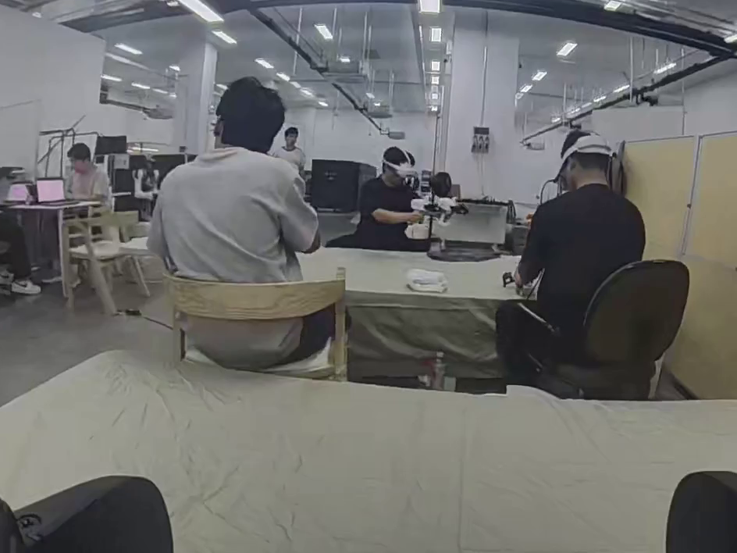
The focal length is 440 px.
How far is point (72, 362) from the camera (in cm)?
183.2
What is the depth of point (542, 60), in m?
7.28
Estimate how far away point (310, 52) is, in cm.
742.9
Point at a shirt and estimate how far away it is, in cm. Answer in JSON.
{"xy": [589, 230], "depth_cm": 139.8}
